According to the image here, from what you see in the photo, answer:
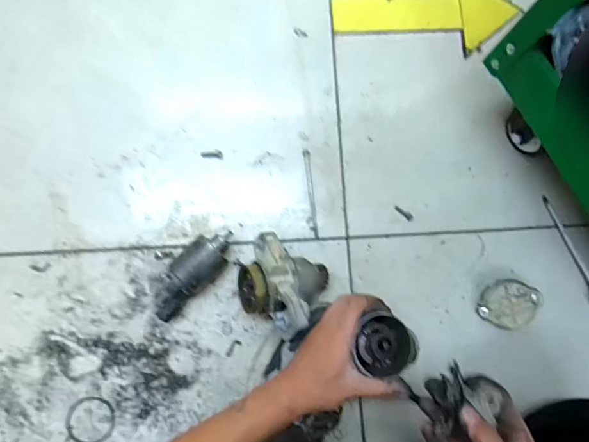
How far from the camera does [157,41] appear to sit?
1.838ft

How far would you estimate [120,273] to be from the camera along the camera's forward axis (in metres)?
0.518

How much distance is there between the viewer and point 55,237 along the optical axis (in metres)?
0.523

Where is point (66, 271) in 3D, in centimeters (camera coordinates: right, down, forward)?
(-30.4, 6.8, 51.6)

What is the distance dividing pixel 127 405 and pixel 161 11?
0.550m

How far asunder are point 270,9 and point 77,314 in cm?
51.2

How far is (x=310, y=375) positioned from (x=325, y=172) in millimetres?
284

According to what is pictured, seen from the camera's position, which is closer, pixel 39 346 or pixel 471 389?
pixel 471 389

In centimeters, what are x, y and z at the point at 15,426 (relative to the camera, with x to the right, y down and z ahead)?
(-34.9, 25.6, 48.3)

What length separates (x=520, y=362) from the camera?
21.04 inches

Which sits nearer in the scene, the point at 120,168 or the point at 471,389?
the point at 471,389

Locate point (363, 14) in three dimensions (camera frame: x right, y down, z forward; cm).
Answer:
(10.5, -31.4, 58.8)

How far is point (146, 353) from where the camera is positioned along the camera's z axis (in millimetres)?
507

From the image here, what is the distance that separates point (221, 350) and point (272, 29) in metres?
0.467

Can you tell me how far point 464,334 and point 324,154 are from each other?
0.316 meters

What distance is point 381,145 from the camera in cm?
56.2

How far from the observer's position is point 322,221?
54.6cm

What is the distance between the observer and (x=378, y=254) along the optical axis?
0.543 metres

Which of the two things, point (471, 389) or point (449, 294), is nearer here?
point (471, 389)

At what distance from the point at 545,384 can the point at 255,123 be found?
21.42 inches

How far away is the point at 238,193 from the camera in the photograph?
0.548 metres
